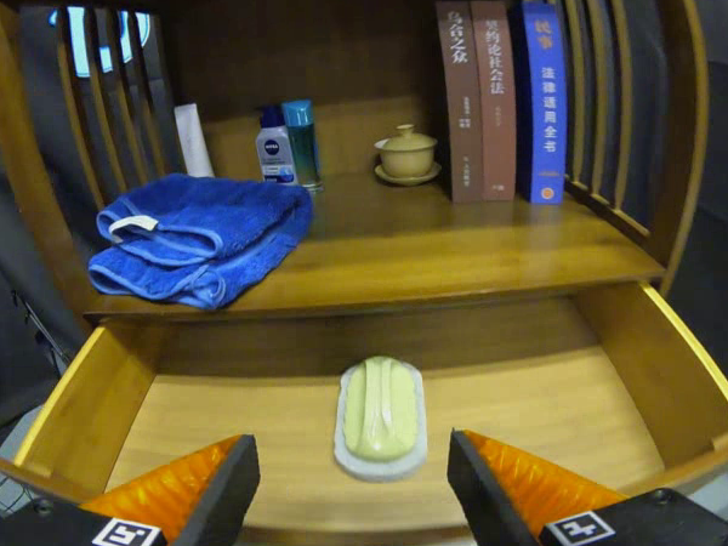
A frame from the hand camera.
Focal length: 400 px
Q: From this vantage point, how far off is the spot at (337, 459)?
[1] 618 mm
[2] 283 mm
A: 2
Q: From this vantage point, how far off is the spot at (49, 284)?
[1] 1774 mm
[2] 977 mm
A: 2
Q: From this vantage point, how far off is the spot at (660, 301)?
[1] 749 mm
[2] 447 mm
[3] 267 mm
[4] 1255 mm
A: 3
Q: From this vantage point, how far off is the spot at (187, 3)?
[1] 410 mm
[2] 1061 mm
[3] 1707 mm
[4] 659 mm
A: 1
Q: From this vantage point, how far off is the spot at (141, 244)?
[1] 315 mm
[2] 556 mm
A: 1
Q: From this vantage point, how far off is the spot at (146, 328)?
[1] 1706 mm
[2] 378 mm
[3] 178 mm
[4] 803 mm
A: 2
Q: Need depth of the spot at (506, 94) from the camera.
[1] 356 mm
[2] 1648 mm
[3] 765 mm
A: 1
